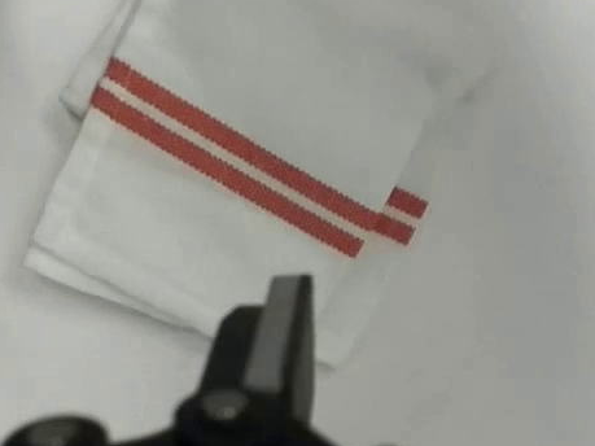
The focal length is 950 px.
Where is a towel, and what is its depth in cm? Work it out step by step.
Pixel: (261, 113)
Edge pixels: (100, 56), (415, 233)
Apparent size = √((415 − 100)² + (233 − 56)²) = 361 px
Physical size ≈ 17.0 cm
Depth = focal length × physical size / apparent size = 950 × 17.0 / 361 = 44.7 cm
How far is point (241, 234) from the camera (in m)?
0.457
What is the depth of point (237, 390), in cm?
11.8
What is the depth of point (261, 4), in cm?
44.0
